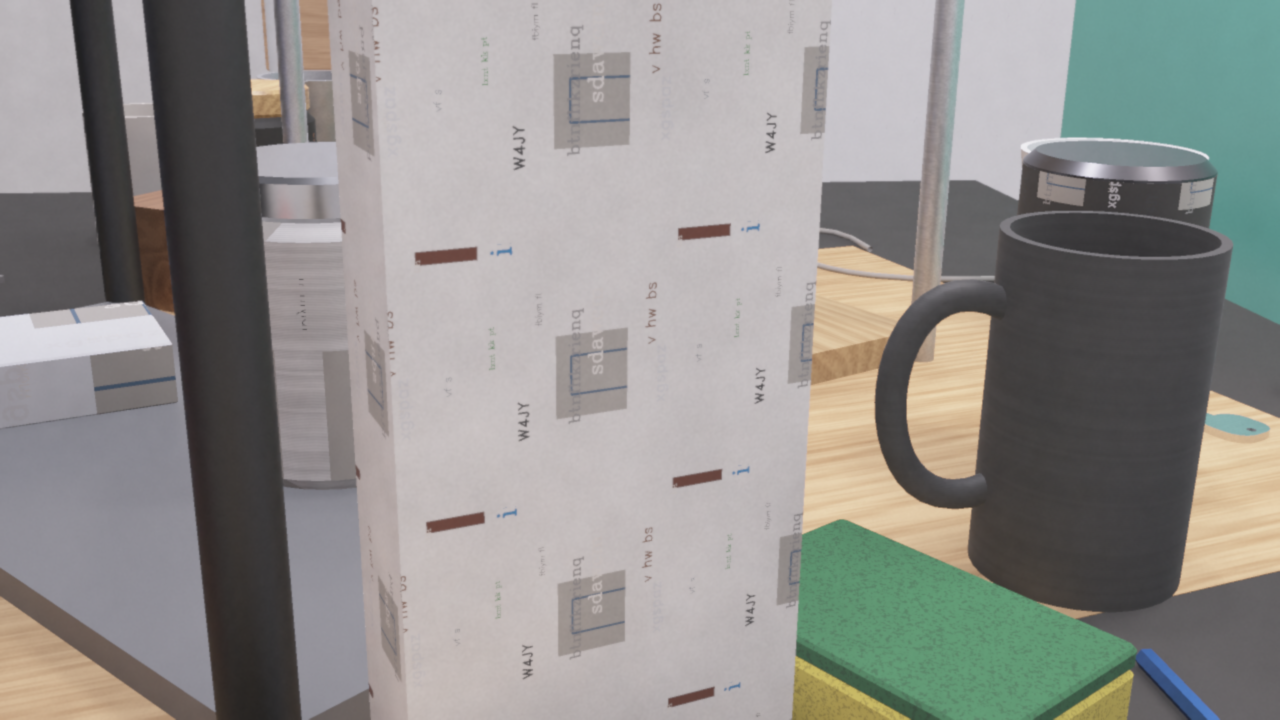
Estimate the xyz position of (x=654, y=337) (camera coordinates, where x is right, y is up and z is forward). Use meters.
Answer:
(0.003, 0.004, 0.259)

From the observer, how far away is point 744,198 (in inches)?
10.17

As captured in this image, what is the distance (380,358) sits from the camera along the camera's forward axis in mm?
242

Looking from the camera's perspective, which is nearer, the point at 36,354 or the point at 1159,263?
the point at 1159,263

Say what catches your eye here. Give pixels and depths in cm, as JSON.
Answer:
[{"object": "key", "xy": [1236, 428], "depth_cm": 53.9}]

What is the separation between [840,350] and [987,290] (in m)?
0.21

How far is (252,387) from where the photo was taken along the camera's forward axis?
27.5 cm

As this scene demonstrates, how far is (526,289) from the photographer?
0.24 m

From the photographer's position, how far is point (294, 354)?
42.9 centimetres

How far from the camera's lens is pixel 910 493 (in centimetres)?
41.3

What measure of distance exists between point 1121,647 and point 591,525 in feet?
0.48

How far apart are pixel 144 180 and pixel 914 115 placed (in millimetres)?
2421

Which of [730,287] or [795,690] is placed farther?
[795,690]

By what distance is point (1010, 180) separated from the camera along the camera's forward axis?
2.91m

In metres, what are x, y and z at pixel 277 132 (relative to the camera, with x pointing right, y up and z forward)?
(-0.203, 0.128, 0.731)

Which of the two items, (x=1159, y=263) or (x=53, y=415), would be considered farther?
(x=53, y=415)

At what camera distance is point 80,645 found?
36.7 cm

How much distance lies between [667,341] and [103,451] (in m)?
0.30
